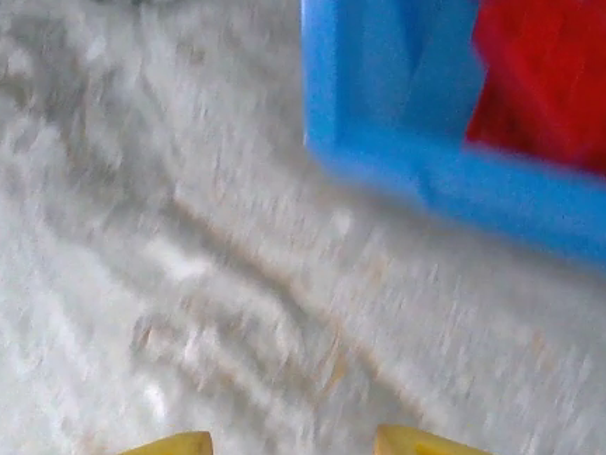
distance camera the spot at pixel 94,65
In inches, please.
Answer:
12.0in
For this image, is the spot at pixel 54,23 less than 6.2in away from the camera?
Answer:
no
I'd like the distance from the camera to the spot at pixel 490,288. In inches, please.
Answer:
8.6in
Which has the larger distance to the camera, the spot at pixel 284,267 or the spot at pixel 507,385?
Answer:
the spot at pixel 284,267
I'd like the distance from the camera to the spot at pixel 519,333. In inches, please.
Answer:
8.3in
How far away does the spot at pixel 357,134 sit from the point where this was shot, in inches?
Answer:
7.3in
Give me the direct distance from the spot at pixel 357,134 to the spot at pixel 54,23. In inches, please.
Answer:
9.1in
